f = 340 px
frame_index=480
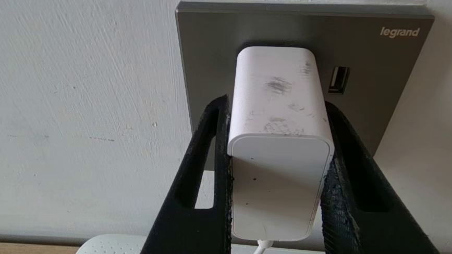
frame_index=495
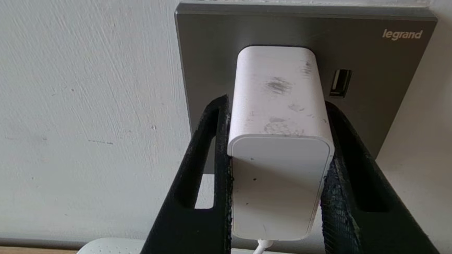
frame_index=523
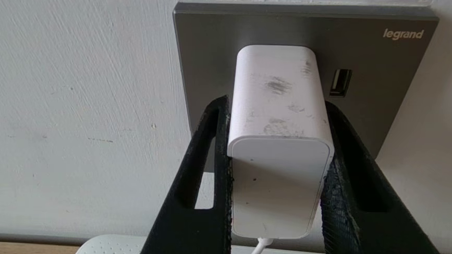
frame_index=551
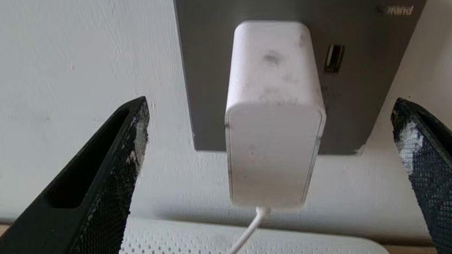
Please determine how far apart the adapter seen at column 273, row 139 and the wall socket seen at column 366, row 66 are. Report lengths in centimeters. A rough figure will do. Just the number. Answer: 6
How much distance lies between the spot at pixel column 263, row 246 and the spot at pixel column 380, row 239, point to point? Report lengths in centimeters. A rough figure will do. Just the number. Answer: 11
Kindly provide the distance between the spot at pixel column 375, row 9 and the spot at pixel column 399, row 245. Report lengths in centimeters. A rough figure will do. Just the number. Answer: 22
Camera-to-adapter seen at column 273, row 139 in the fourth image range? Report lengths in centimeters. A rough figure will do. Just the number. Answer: 11
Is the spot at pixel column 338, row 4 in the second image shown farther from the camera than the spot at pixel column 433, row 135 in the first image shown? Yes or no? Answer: No
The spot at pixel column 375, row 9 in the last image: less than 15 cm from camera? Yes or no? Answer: Yes
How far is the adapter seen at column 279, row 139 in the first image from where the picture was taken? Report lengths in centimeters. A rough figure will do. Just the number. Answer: 9
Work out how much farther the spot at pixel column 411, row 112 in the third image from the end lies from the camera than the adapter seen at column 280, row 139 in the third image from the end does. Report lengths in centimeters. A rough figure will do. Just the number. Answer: 5
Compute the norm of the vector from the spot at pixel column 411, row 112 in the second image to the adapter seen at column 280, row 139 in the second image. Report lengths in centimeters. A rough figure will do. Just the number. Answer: 8
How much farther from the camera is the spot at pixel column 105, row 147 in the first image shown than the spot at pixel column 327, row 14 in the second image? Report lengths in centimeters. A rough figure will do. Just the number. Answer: 7
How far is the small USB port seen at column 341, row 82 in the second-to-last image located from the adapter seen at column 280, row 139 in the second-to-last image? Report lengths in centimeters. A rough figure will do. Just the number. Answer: 5
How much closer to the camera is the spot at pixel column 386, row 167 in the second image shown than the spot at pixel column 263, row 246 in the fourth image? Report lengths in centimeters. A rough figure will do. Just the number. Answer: 6
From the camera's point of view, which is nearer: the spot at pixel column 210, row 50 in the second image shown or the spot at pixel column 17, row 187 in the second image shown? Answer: spot at pixel column 210, row 50 in the second image shown
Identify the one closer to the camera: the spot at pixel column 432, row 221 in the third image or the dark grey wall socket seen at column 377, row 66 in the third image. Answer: dark grey wall socket seen at column 377, row 66 in the third image
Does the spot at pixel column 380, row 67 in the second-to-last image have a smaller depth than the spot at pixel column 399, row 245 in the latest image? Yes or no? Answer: Yes
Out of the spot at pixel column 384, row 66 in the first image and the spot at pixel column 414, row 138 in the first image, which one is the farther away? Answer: spot at pixel column 414, row 138 in the first image
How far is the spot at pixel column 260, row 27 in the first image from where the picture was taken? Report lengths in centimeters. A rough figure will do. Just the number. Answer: 11
